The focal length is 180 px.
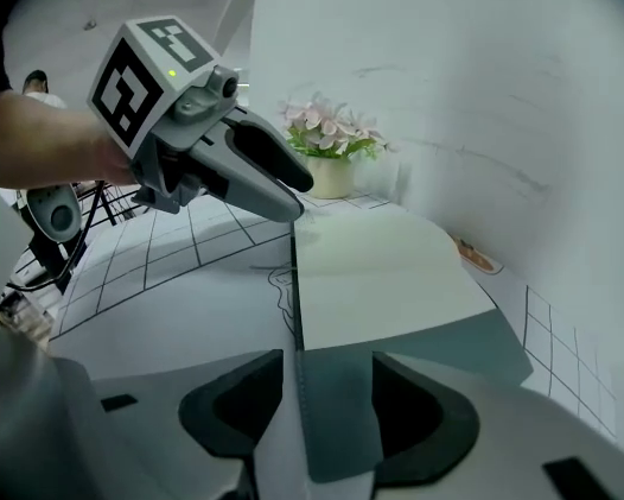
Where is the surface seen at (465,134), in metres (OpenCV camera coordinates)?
(0.251, -0.201, 0.212)

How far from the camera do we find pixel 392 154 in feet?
1.152

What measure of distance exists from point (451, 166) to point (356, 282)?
28.4cm

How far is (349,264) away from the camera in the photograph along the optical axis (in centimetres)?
19.8

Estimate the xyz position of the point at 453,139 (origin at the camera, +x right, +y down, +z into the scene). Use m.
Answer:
(0.241, -0.200, 0.233)

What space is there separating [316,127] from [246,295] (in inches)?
10.89

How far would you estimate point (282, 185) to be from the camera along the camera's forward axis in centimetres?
14.7

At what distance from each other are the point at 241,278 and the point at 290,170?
4.92 inches

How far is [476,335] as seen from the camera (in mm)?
115

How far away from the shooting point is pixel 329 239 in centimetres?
23.7

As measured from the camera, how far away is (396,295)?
0.533 feet

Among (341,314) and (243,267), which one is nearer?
(341,314)

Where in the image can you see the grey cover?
(342, 437)

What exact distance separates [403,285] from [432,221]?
220 millimetres

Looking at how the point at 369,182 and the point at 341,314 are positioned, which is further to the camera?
the point at 369,182

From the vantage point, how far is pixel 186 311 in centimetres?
14.3

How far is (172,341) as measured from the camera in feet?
0.388
